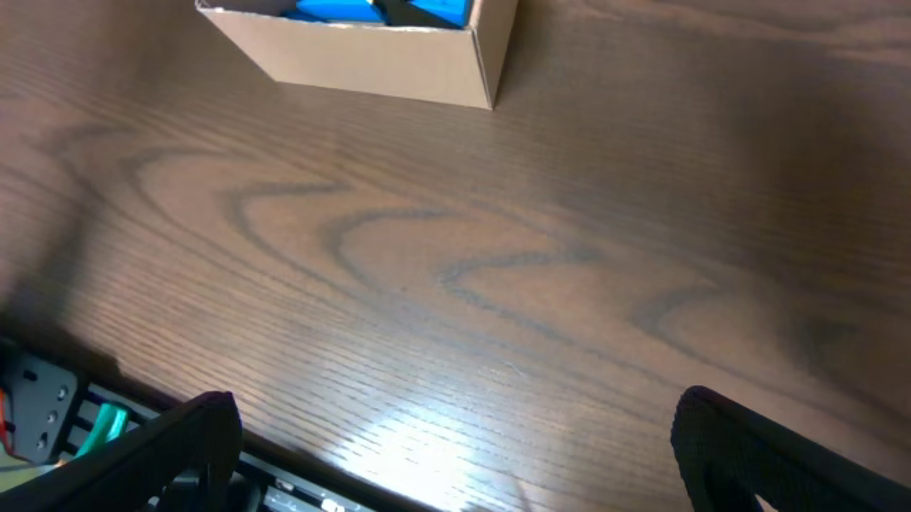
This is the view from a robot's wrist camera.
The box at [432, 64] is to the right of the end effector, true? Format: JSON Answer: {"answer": false}
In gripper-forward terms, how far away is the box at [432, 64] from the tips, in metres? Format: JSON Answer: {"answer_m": 0.25}
